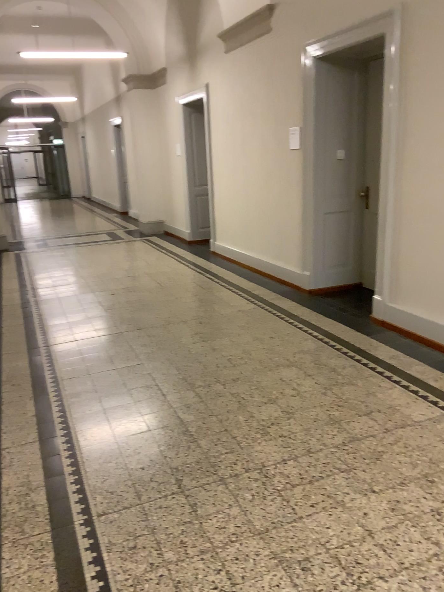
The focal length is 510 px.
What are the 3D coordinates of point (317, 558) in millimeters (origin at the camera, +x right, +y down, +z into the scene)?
(370, 1017, 1986)

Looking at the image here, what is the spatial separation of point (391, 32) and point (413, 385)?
2.60m

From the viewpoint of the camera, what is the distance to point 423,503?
2266mm

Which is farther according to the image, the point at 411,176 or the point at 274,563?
the point at 411,176

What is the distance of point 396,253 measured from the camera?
4.19 metres

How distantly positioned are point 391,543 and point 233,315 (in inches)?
116

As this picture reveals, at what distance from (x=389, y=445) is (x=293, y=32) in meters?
3.92

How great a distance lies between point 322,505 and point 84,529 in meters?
1.04

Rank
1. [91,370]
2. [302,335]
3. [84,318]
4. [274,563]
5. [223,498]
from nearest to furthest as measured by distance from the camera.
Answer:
[274,563], [223,498], [91,370], [302,335], [84,318]

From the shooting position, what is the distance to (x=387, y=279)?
4.27 metres

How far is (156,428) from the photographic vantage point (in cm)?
299

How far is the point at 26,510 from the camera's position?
232 centimetres

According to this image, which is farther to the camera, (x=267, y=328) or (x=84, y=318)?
(x=84, y=318)

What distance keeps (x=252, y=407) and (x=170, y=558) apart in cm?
127

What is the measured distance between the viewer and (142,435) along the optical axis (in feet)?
9.54

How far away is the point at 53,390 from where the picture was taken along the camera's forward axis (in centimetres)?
352

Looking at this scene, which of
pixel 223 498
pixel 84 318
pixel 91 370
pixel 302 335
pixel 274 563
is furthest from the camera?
pixel 84 318

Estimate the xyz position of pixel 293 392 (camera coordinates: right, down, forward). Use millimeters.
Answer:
(467, 632, 3336)

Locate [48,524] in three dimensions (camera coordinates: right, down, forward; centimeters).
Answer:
(-76, 100, 223)

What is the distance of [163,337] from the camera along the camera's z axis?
4.40 metres

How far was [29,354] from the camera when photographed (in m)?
4.20

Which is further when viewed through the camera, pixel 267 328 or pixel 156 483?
pixel 267 328

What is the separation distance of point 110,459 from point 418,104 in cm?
328
